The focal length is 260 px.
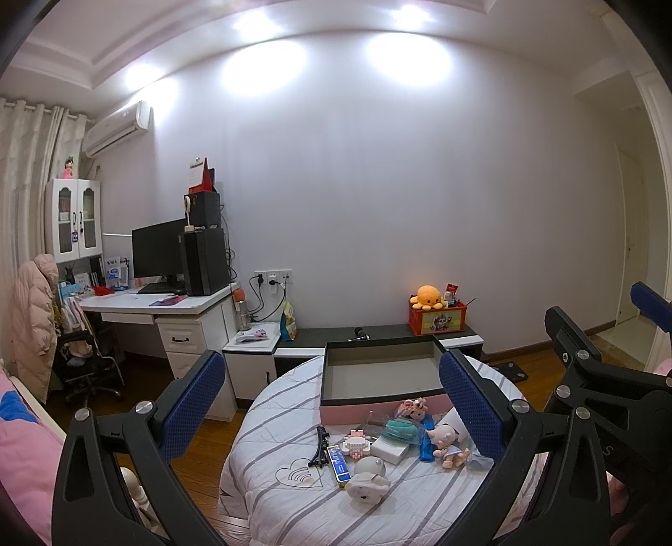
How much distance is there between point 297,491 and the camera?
26.0 centimetres

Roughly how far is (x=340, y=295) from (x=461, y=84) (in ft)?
5.730

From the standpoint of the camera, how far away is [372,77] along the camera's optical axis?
1319 mm

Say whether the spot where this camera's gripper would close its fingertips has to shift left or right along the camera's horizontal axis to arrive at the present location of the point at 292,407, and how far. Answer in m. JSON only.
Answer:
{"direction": "left", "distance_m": 0.072}

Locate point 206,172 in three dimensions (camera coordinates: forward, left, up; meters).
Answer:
(1.285, 0.714, 0.599)

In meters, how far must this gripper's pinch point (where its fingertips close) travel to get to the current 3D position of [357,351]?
0.513

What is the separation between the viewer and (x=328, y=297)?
1607 mm

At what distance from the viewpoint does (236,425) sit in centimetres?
123.6

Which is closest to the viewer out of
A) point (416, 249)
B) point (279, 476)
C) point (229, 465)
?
point (279, 476)

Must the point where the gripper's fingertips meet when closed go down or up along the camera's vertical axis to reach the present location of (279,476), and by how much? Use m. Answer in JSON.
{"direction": "down", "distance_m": 0.253}

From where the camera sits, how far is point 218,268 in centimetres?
141.5

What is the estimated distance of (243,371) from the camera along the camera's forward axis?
1327 millimetres

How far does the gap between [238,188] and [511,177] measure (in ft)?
6.095

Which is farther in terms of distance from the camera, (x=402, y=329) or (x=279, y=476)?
(x=402, y=329)

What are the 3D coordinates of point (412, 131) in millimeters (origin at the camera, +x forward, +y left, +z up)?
(1382, -519, 913)

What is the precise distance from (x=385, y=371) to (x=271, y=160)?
4.571 feet

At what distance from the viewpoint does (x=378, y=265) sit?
1.554 meters

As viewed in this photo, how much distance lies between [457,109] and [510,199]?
0.717m

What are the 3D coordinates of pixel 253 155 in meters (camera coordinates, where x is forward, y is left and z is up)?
(1.464, 0.481, 0.767)

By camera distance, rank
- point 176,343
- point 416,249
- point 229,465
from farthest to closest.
point 416,249 → point 176,343 → point 229,465

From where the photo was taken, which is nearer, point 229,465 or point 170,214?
point 229,465

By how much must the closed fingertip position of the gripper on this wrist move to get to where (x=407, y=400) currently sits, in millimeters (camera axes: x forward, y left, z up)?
(249, -129, -170)

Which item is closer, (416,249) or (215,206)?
(215,206)

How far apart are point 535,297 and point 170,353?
247.4cm

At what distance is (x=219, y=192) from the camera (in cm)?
152.1

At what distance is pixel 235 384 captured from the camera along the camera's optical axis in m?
1.352

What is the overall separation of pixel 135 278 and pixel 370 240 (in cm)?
180.3
